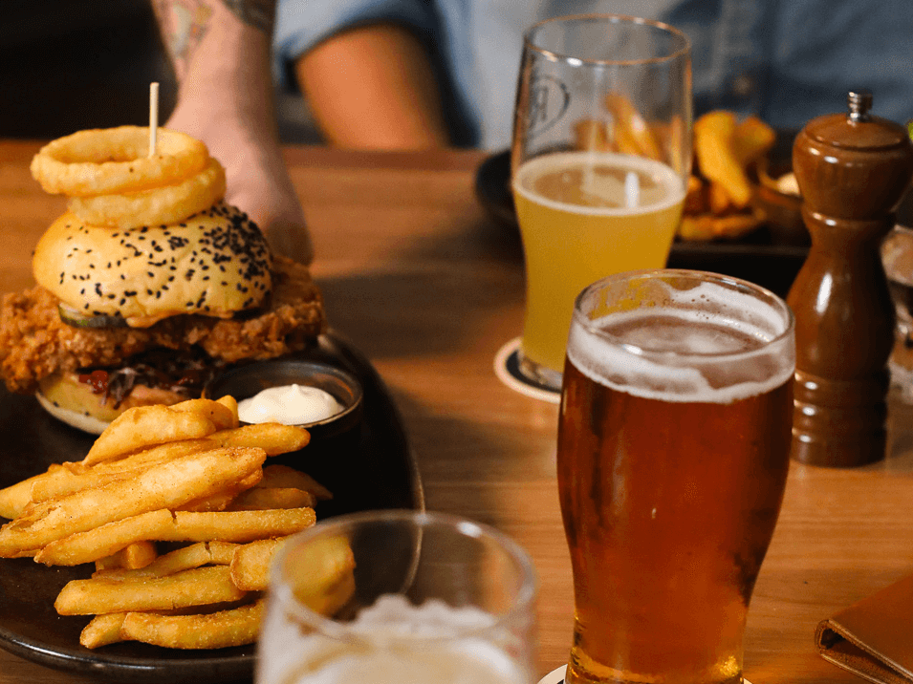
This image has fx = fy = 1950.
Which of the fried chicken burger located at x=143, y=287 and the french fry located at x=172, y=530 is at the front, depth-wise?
the french fry

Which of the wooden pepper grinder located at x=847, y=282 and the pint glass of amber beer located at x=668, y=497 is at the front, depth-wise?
the pint glass of amber beer

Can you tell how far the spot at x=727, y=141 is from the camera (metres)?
about 1.038 metres

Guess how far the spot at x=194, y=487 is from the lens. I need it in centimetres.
about 69.5 centimetres

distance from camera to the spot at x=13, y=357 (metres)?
about 0.878 metres

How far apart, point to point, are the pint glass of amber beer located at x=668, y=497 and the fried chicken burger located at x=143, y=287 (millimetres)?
about 335 millimetres

